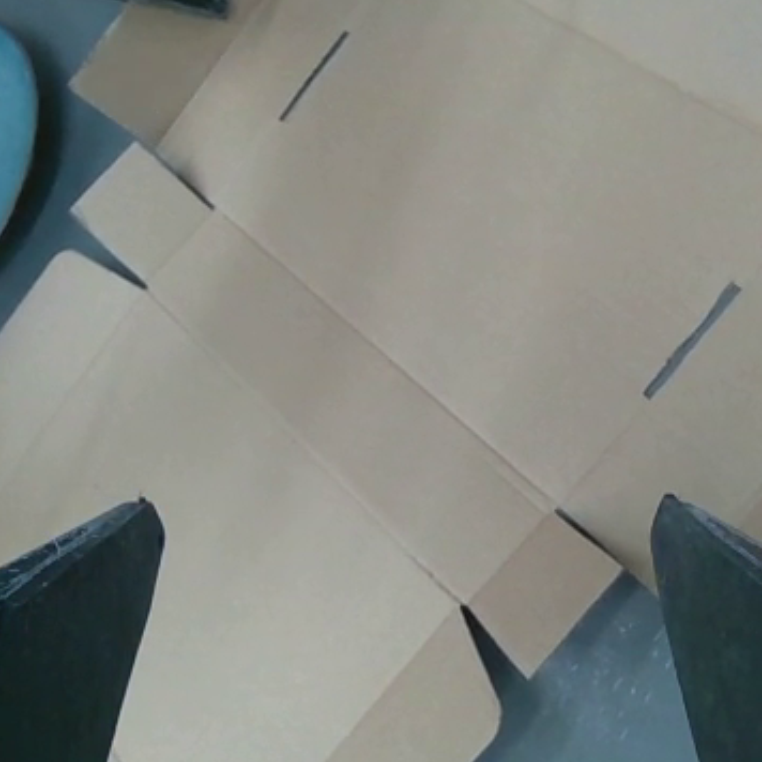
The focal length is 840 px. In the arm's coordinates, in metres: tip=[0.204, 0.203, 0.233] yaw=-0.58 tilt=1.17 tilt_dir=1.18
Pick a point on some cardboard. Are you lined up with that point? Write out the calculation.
Cardboard: pixel (504, 236)
Going straight down, the gripper lands at: (607, 576)
Error right in the picture ≈ -0.046 m
Error up in the picture ≈ 0.160 m
Picture right, in the arm's axes = (cos(yaw), sin(yaw)) = (cos(-0.58), sin(-0.58)) = (0.836, -0.548)
Picture up, in the arm's axes = (-sin(yaw), cos(yaw)) = (0.548, 0.836)
Move = error right × picture right + error up × picture up = -0.046 × (0.836, -0.548) + 0.160 × (0.548, 0.836) = (0.049, 0.159) m
New position = tip + move = (0.204, 0.203) + (0.049, 0.159) = (0.253, 0.362) m
Distance to move = √(0.049² + 0.159²) = 0.166 m
Lined up (within 0.02 m)? 0.166 ≥ 0.02, so no
